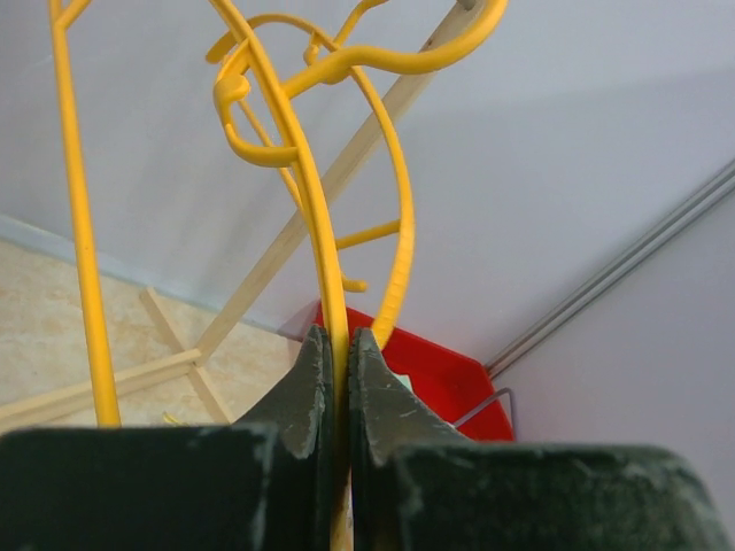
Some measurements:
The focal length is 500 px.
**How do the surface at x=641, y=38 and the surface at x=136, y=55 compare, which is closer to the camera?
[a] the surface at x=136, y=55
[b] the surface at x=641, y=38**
[a] the surface at x=136, y=55

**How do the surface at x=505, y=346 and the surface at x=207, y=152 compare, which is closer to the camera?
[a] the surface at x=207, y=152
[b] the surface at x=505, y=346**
[a] the surface at x=207, y=152

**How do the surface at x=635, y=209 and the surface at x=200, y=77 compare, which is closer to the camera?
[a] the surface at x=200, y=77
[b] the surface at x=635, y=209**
[a] the surface at x=200, y=77

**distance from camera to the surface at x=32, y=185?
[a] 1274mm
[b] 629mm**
[b] 629mm

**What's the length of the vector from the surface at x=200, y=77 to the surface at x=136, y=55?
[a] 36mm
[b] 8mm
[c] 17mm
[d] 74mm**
[d] 74mm

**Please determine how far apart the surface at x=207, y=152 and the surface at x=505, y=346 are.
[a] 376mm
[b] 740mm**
[b] 740mm

